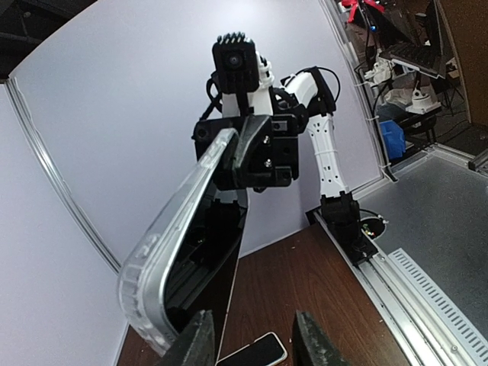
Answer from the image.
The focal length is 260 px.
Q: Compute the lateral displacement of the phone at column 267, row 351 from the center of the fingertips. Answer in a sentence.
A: To be in line with the phone at column 267, row 351, the fingertips should slide 29 millimetres right.
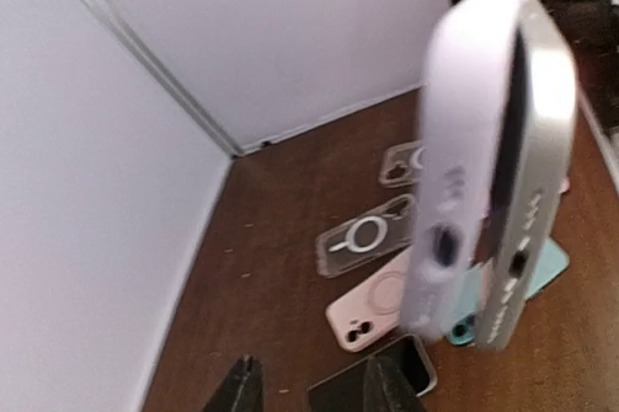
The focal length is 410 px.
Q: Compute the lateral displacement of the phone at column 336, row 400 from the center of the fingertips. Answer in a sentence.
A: To be in line with the phone at column 336, row 400, the fingertips should slide 26 millimetres right.
